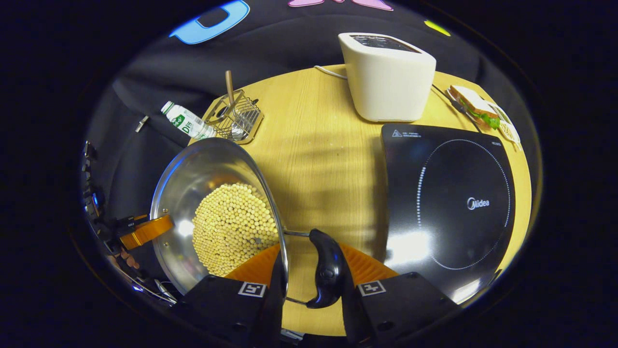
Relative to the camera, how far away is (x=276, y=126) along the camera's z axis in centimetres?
33.4

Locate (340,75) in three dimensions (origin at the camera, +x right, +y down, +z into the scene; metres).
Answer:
(0.091, -0.338, 0.356)

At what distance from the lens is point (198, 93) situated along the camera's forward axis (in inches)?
18.93

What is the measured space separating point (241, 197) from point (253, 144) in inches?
6.86

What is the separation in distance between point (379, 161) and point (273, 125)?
0.804 ft

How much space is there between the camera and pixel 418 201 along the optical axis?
0.150 meters

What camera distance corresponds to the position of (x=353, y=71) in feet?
0.587

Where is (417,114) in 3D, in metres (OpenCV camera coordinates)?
(0.195, -0.127, 0.207)

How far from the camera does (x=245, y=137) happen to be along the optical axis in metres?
0.315

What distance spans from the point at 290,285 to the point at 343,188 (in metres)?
0.202

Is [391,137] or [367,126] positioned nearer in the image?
[391,137]

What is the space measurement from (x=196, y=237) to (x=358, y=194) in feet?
0.918

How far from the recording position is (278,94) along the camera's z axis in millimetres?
393

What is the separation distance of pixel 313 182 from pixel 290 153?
83mm

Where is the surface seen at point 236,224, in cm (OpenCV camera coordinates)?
(-10.0, 7.3, 19.4)

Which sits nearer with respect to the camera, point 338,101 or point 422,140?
point 422,140

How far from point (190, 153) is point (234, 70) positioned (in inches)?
22.88

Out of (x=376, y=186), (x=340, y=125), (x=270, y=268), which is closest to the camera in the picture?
(x=270, y=268)

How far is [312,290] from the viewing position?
0.183 meters

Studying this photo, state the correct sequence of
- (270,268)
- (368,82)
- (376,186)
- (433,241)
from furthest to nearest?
(376,186)
(368,82)
(433,241)
(270,268)

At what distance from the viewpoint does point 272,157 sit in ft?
0.987

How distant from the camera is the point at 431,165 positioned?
0.519 ft

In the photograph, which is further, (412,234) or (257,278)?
(412,234)
